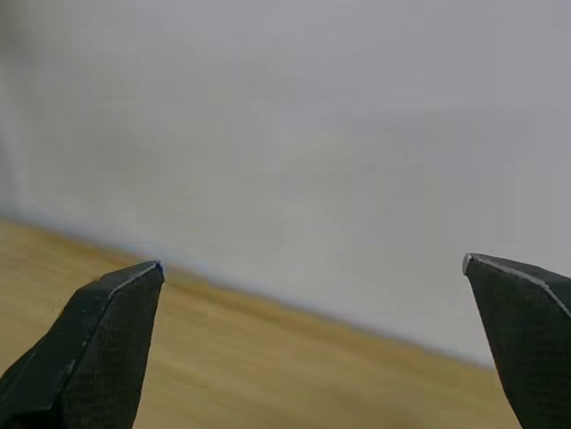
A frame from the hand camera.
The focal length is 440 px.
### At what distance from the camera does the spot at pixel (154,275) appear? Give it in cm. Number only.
9.7

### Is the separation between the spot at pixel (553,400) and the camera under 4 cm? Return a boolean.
False

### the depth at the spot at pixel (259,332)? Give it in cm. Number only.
31.0

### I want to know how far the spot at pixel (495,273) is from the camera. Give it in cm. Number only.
9.1

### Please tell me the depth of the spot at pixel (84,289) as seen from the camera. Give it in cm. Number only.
7.9

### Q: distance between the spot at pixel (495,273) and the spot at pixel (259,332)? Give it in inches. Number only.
9.4

